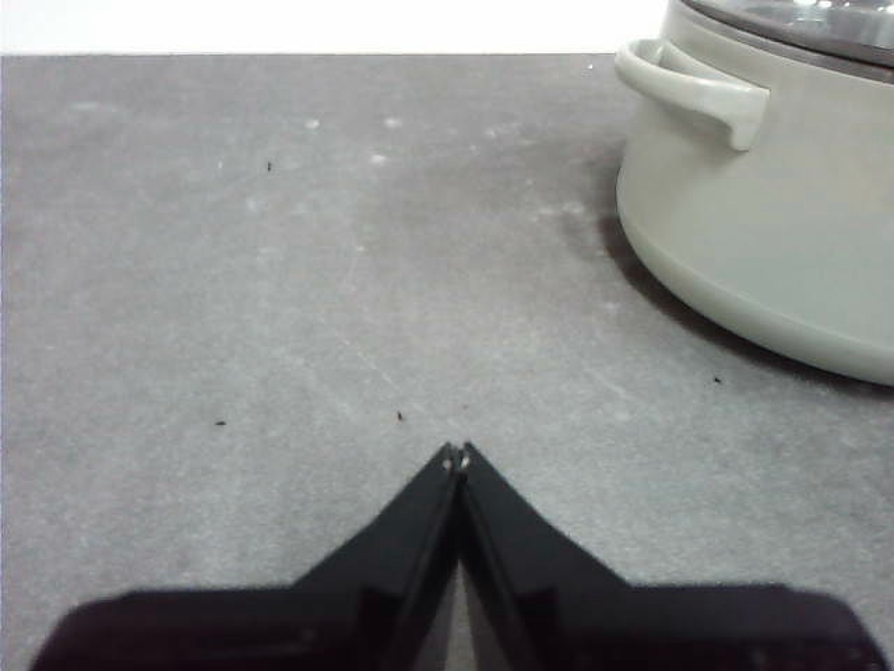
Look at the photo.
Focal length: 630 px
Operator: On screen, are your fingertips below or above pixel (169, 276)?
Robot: Below.
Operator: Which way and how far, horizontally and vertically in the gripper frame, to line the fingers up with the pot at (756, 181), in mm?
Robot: Right 121 mm, up 39 mm.
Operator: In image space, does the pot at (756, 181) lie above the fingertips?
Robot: Yes.
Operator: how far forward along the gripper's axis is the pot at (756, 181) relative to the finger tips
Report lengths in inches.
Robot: 6.4 in.
